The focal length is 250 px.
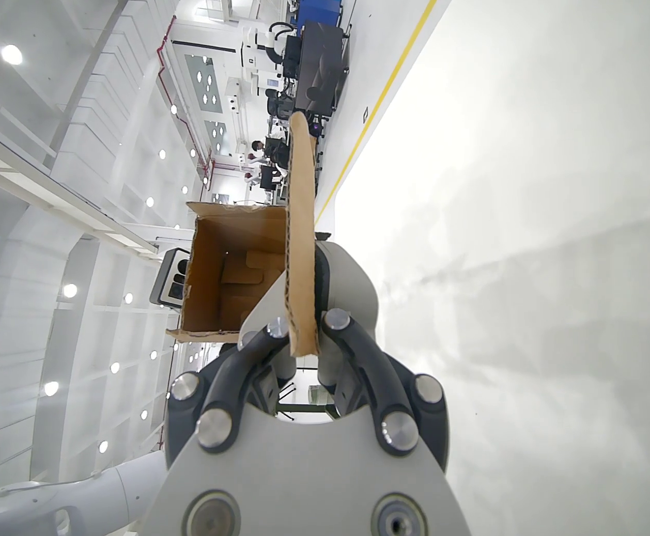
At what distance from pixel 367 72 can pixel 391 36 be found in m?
0.423

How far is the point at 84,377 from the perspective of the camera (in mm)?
3751

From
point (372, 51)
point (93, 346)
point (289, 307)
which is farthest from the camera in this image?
point (93, 346)

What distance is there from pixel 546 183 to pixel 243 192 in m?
6.785

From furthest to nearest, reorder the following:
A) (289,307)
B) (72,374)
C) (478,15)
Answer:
(72,374) → (478,15) → (289,307)

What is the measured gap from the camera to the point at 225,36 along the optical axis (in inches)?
190.42

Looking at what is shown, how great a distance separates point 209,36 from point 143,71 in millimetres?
1811

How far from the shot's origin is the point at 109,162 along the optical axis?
3821mm

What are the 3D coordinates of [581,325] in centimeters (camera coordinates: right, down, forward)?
(16.0, 3.6, 14.5)

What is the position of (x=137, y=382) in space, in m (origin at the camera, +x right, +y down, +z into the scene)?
(-3.993, 2.446, 4.982)

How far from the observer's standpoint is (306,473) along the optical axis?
0.167 feet

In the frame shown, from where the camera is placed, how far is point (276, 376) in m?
0.089

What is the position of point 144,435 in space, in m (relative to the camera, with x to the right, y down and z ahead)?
(-3.960, 3.692, 5.079)

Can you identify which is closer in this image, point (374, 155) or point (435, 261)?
point (435, 261)

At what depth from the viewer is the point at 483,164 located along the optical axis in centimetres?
22.8

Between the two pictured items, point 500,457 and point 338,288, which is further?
point 500,457

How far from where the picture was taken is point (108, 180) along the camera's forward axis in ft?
12.668

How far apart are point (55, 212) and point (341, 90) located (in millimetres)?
4477

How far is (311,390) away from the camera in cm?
107.2

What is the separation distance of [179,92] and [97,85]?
233.1 centimetres

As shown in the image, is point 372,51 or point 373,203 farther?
point 372,51

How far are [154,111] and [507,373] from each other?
674.3 cm

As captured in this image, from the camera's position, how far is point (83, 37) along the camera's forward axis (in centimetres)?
305.3
